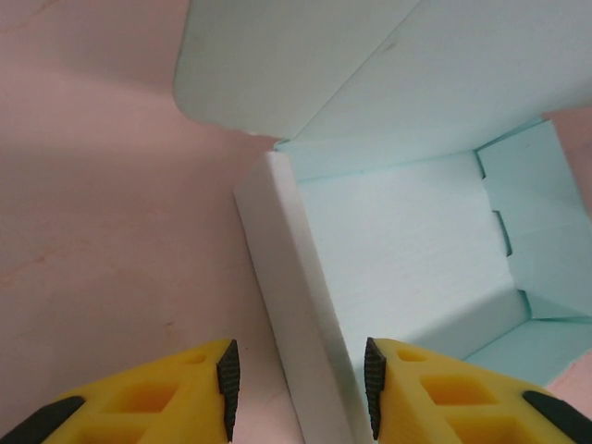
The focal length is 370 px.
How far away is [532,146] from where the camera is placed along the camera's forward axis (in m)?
0.19

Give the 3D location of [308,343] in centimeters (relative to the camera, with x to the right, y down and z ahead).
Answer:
(0.3, 3.5, 10.4)

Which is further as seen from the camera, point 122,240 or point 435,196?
point 435,196

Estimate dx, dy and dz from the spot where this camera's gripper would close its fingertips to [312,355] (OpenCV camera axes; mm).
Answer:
(3, 3, 10)

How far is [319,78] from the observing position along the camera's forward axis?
0.08 meters

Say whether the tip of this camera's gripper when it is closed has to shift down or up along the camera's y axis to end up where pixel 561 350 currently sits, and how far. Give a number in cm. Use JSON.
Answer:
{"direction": "down", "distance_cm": 2.5}

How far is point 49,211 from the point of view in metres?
0.11

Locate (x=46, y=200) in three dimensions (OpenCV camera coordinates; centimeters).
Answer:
(-7.7, -0.7, 11.1)

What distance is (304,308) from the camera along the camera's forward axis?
0.332 feet

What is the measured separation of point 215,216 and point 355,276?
0.208 feet

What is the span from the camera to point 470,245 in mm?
191

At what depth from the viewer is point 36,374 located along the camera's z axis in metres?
0.10

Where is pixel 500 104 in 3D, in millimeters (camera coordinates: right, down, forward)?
(76, -44, 135)

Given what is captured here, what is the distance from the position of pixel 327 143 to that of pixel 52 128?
8.9cm

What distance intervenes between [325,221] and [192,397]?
0.10 metres

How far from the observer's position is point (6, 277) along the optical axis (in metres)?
0.10

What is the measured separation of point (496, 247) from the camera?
201 mm

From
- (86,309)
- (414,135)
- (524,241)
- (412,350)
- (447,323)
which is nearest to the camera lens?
(412,350)

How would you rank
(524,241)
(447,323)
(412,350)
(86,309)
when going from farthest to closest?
1. (524,241)
2. (447,323)
3. (86,309)
4. (412,350)

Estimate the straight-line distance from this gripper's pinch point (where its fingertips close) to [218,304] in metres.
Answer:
0.04

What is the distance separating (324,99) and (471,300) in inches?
5.65

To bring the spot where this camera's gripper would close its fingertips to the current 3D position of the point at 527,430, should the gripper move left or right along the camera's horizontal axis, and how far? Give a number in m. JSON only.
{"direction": "right", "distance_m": 0.033}

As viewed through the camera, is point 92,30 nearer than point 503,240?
Yes

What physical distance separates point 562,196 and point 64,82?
0.22 metres

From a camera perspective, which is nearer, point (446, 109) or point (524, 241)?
point (446, 109)

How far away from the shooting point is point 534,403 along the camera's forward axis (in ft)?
0.20

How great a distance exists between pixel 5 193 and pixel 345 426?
11.7 centimetres
